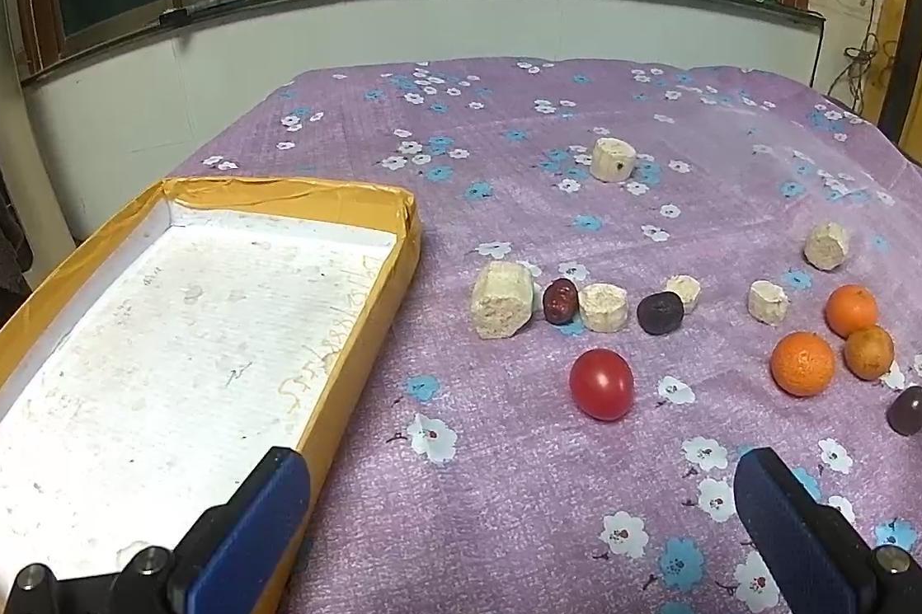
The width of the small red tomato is 1.1 in.
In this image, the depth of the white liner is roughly 10.3 in.
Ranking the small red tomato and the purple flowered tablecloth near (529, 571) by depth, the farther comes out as the small red tomato.
